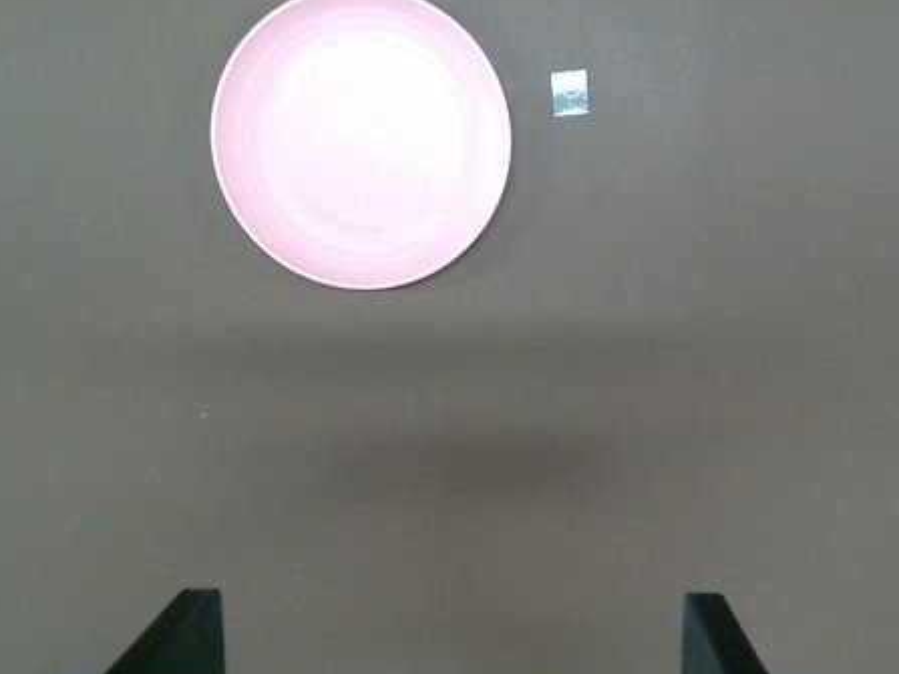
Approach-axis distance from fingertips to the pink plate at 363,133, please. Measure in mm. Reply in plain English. Close to 386 millimeters.
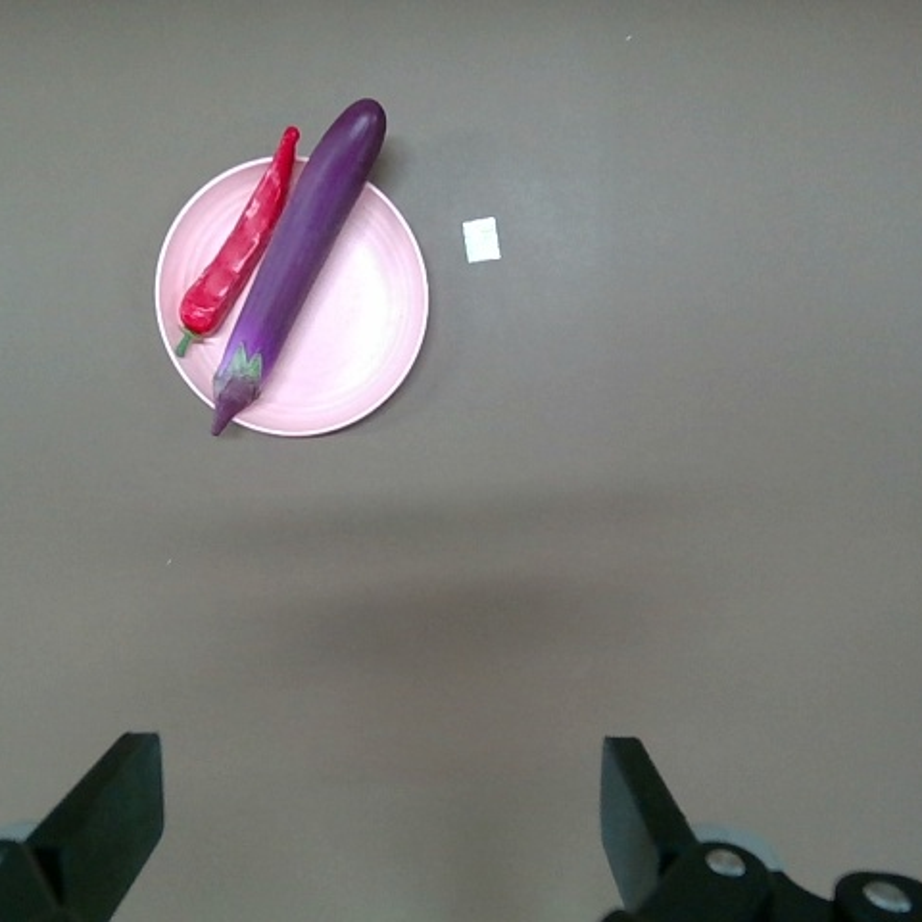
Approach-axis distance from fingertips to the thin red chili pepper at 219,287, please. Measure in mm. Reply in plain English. Close to 386 millimeters.
